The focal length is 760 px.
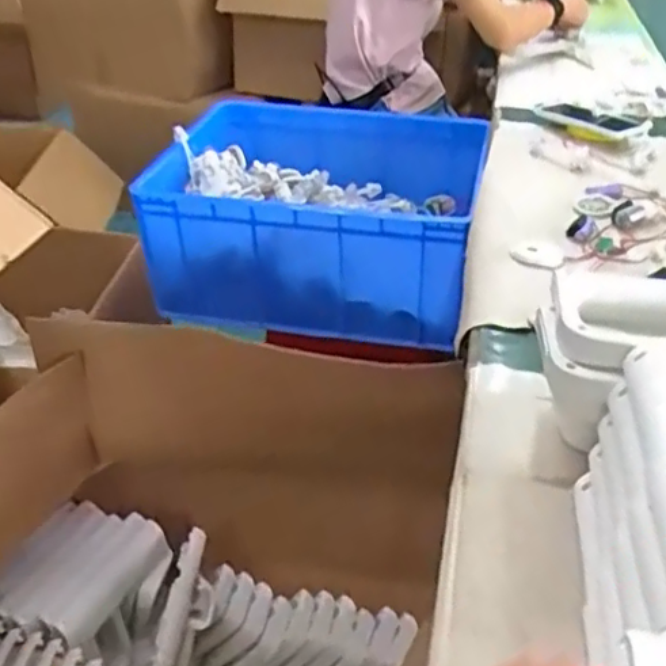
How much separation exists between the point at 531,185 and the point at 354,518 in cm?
58.2

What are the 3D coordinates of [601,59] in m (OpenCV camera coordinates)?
(0.561, -0.572, 1.565)

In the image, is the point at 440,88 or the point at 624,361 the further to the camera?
the point at 440,88

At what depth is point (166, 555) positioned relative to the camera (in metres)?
1.212

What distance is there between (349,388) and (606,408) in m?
0.543

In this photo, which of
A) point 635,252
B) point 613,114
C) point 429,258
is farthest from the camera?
point 613,114

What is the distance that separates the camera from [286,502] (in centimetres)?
120.6

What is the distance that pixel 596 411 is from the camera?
21.03 inches

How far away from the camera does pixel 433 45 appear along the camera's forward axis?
1919 mm

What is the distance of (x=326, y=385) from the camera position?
3.423 feet

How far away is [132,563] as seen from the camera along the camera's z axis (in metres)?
1.107

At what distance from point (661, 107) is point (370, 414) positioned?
2.357 ft

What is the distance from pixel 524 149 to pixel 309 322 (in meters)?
0.429

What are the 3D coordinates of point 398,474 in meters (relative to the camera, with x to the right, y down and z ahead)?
(0.098, 0.212, 1.144)

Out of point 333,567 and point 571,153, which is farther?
point 333,567

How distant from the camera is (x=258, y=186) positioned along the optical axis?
49.33 inches

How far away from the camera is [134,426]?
3.598 feet

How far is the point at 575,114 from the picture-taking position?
126.5 centimetres

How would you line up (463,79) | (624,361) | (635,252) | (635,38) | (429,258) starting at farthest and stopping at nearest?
(463,79) > (635,38) > (429,258) > (635,252) > (624,361)

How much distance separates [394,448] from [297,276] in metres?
0.299

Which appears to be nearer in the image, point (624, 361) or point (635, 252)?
point (624, 361)

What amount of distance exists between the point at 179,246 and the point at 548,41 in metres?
0.900

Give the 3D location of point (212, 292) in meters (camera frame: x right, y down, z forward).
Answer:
(-0.203, -0.069, 1.276)
